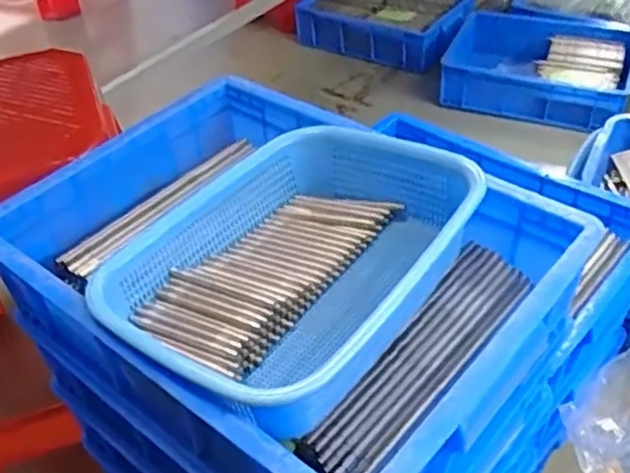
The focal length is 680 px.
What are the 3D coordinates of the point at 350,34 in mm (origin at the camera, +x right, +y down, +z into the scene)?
(91, -518, 1775)

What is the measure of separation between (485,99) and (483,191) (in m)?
1.130

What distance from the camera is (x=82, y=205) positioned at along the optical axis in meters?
0.614

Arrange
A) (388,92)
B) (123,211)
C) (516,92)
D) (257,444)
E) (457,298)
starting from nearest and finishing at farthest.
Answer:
(257,444) → (457,298) → (123,211) → (516,92) → (388,92)

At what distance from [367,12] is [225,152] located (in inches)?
53.31

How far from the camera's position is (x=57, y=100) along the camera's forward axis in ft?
2.632

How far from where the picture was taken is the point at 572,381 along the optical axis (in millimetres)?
788

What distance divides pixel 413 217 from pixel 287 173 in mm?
120

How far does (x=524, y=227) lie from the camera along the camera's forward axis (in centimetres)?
54.8

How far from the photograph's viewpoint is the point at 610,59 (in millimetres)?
1589

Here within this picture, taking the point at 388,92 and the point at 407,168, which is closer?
the point at 407,168

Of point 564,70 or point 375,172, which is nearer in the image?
point 375,172

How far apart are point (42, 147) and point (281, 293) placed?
1.194 ft

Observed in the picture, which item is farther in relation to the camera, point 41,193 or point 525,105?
point 525,105

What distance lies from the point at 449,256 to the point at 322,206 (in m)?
0.126

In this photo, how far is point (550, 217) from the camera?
1.735 ft

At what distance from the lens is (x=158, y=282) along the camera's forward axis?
0.530 m

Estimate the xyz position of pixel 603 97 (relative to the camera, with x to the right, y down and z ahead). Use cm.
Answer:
(61.7, -29.7, 148.5)

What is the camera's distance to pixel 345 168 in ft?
2.023

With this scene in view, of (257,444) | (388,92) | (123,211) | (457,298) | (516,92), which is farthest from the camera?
(388,92)

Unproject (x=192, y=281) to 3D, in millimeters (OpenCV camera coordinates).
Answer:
(-97, 36, 533)

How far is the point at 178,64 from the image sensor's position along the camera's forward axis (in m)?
1.673
